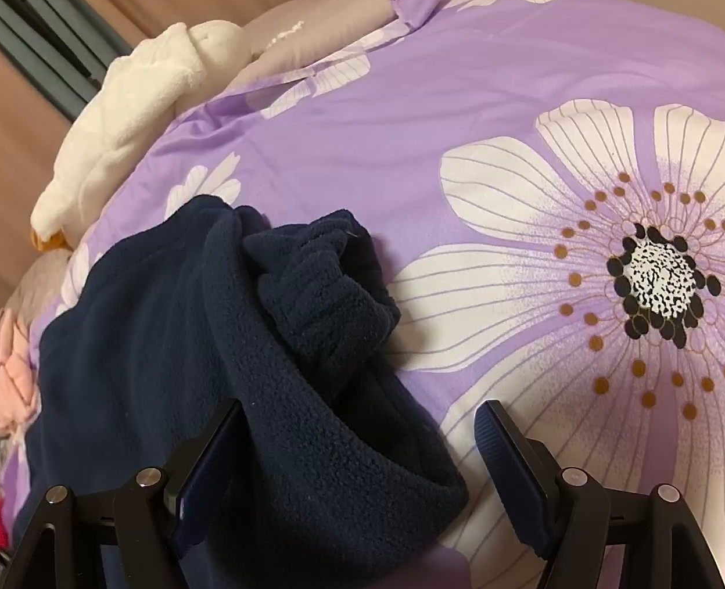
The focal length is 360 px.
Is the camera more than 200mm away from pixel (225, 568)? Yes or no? no
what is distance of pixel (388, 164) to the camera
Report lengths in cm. 21.0cm
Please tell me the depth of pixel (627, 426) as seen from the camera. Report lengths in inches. 3.1in
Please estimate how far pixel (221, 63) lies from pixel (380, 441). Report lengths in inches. 23.1in
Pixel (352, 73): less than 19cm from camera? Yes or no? no
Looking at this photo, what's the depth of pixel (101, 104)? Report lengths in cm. 42.9cm
